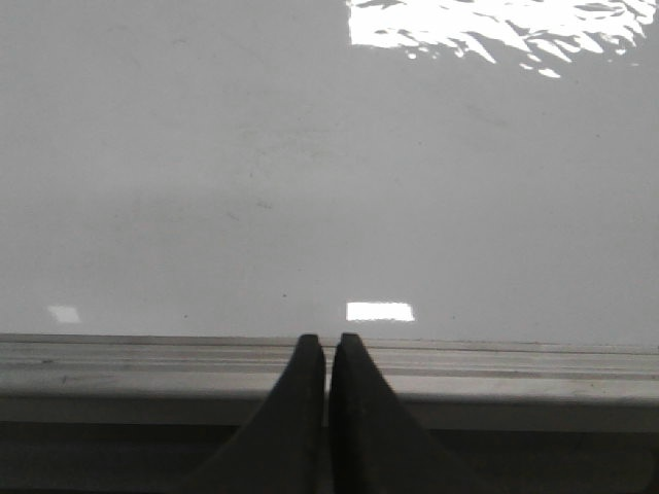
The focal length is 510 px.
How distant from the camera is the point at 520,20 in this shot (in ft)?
0.651

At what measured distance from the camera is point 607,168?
0.191 m

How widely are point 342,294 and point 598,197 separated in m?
0.102

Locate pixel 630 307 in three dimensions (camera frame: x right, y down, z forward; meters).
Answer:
(0.110, 0.030, 0.188)

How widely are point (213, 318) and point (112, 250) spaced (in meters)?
0.045

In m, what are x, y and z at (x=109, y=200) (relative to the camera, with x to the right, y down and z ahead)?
(-0.081, -0.010, 0.189)

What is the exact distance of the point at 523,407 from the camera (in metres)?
0.183

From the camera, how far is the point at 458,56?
0.196 m

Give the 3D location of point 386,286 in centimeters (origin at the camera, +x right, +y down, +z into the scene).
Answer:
(2.1, 2.2, 18.9)

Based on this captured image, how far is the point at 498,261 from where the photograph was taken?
189mm

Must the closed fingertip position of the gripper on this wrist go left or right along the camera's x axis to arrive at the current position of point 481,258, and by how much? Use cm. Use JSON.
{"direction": "right", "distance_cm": 5.7}

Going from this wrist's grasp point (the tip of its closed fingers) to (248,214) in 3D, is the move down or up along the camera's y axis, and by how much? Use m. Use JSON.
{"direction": "up", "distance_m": 0.037}

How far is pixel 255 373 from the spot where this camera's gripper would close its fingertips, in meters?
0.076

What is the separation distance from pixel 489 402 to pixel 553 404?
2.2 centimetres

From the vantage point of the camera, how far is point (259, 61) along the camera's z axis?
19.2 centimetres

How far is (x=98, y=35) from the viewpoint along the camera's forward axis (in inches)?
7.53

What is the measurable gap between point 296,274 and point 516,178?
0.090 metres

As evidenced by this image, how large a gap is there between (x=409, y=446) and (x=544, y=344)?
0.437 ft

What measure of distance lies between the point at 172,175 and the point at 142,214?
0.71 inches

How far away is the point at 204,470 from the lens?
0.213ft

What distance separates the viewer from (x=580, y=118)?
0.196 metres

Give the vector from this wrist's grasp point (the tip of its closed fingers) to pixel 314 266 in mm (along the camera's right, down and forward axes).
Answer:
(-5, -18, 73)
